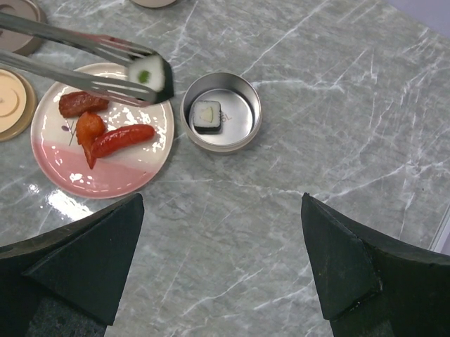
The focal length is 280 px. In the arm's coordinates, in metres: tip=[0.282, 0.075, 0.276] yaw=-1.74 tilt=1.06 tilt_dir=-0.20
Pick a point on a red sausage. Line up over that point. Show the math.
Red sausage: pixel (116, 140)
Going straight down, the gripper lands at: (218, 211)
Gap right in the image ≈ -0.147 m
Gap up in the image ≈ 0.098 m
Image right, in the arm's axes = (cos(yaw), sin(yaw)) = (cos(-1.74), sin(-1.74)) = (-0.168, -0.986)
Image up, in the arm's axes = (-sin(yaw), cos(yaw)) = (0.986, -0.168)
Move = gap right × image right + gap up × image up = -0.147 × (-0.168, -0.986) + 0.098 × (0.986, -0.168) = (0.121, 0.128) m
New position = tip + move = (0.282, 0.075) + (0.121, 0.128) = (0.403, 0.203) m
Distance to move = √(0.121² + 0.128²) = 0.176 m
Lined up before moving (within 0.02 m)? 0.176 ≥ 0.02, so no
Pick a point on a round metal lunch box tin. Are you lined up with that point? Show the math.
Round metal lunch box tin: pixel (227, 88)
Going straight down, the gripper lands at: (218, 211)
Gap right in the image ≈ 0.011 m
Gap up in the image ≈ 0.190 m
Image right, in the arm's axes = (cos(yaw), sin(yaw)) = (cos(-1.74), sin(-1.74)) = (-0.168, -0.986)
Image up, in the arm's axes = (-sin(yaw), cos(yaw)) = (0.986, -0.168)
Move = gap right × image right + gap up × image up = 0.011 × (-0.168, -0.986) + 0.190 × (0.986, -0.168) = (0.185, -0.043) m
New position = tip + move = (0.282, 0.075) + (0.185, -0.043) = (0.467, 0.032) m
Distance to move = √(0.185² + (-0.043)²) = 0.190 m
Lined up (within 0.02 m)? 0.190 ≥ 0.02, so no
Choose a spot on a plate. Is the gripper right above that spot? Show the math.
Plate: pixel (117, 175)
Going straight down, the gripper lands at: (218, 211)
Gap right in the image ≈ -0.149 m
Gap up in the image ≈ 0.052 m
Image right, in the arm's axes = (cos(yaw), sin(yaw)) = (cos(-1.74), sin(-1.74)) = (-0.168, -0.986)
Image up, in the arm's axes = (-sin(yaw), cos(yaw)) = (0.986, -0.168)
Move = gap right × image right + gap up × image up = -0.149 × (-0.168, -0.986) + 0.052 × (0.986, -0.168) = (0.076, 0.138) m
New position = tip + move = (0.282, 0.075) + (0.076, 0.138) = (0.358, 0.213) m
Distance to move = √(0.076² + 0.138²) = 0.158 m
Lined up (within 0.02 m)? 0.158 ≥ 0.02, so no
